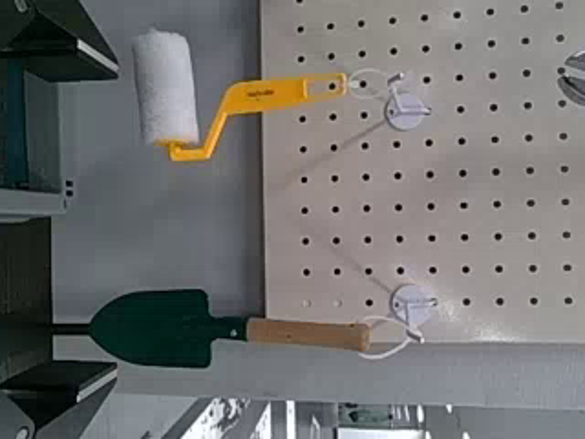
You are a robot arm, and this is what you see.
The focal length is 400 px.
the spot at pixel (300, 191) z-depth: 38 centimeters
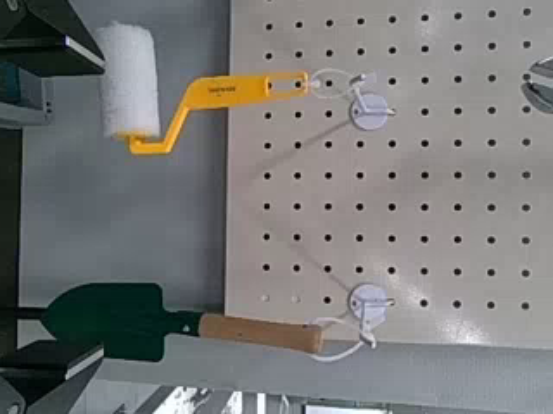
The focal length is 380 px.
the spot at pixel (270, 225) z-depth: 36 centimeters
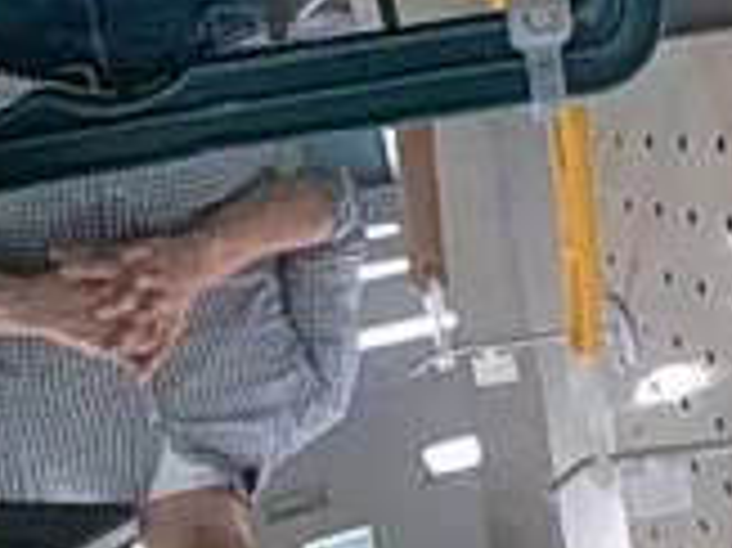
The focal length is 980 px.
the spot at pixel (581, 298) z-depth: 26 centimeters
